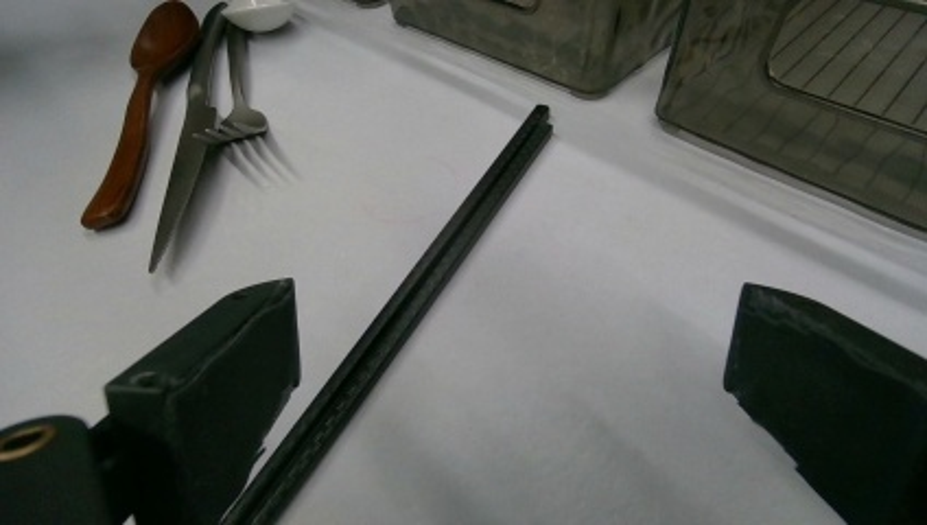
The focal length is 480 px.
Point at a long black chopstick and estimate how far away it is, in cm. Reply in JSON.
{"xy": [444, 254], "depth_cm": 16.4}
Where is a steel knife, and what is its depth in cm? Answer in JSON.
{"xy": [202, 110], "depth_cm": 22.9}
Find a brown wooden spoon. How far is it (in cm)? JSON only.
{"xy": [169, 33], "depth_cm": 26.7}
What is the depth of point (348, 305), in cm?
15.6
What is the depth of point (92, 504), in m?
0.045
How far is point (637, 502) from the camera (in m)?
0.111
